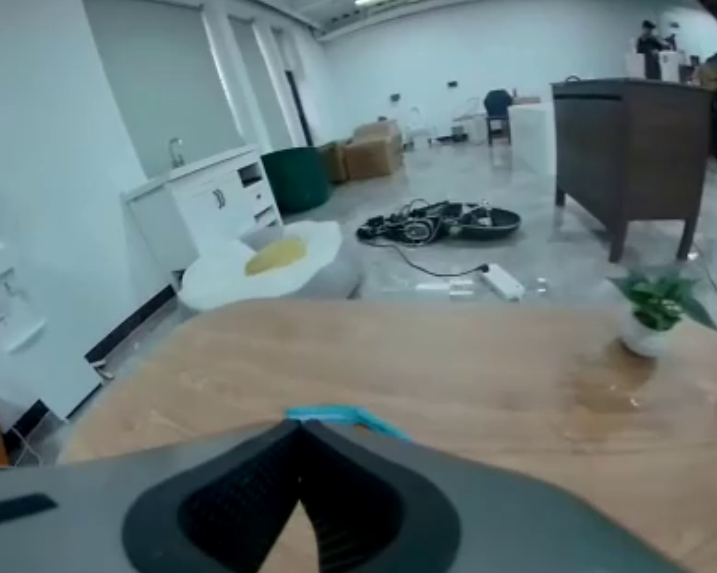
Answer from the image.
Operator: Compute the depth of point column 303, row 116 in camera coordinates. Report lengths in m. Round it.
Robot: Looking through the camera, point column 303, row 116 is about 4.1 meters away.
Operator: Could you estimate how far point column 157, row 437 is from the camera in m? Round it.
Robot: Point column 157, row 437 has a depth from the camera of 0.3 meters.
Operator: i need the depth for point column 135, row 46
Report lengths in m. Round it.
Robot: From the look of it, point column 135, row 46 is 1.3 meters from the camera.
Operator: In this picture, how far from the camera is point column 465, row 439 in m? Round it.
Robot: Point column 465, row 439 has a depth from the camera of 0.2 meters.
